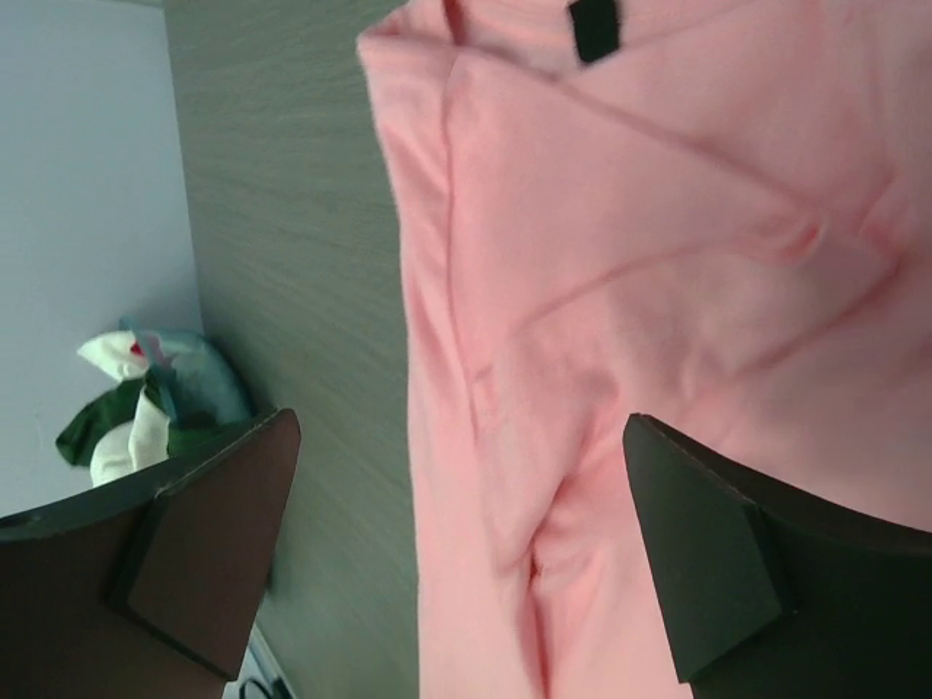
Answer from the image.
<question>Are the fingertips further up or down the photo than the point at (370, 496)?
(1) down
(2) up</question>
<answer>(2)</answer>
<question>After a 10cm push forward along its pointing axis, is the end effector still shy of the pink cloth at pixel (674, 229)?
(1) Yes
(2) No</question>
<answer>(2)</answer>
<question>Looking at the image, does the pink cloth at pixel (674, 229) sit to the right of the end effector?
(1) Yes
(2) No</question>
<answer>(1)</answer>
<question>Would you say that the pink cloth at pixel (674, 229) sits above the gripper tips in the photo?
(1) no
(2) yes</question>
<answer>(2)</answer>
